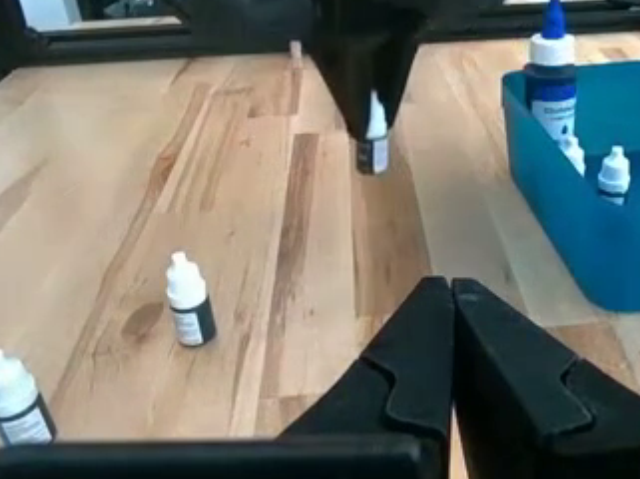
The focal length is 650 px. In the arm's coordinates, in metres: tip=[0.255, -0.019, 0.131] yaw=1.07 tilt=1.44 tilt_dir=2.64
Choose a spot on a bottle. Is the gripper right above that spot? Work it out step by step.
Bottle: at (373, 140)
Spot straight below the gripper: below the picture
Gap right in the picture ≈ -0.020 m
Gap up in the picture ≈ 0.260 m
Picture right, in the arm's axes = (cos(yaw), sin(yaw)) = (cos(1.07), sin(1.07)) = (0.480, 0.877)
Picture up, in the arm's axes = (-sin(yaw), cos(yaw)) = (-0.877, 0.480)
Move = gap right * picture right + gap up * picture up = -0.020 * (0.480, 0.877) + 0.260 * (-0.877, 0.480) = (-0.238, 0.107) m
Goal = tip + move = (0.255, -0.019) + (-0.238, 0.107) = (0.017, 0.088) m
Length of the move = sqrt((-0.238)^2 + 0.107^2) = 0.261 m
Lined up (within 0.02 m)? 0.261 >= 0.02, so no
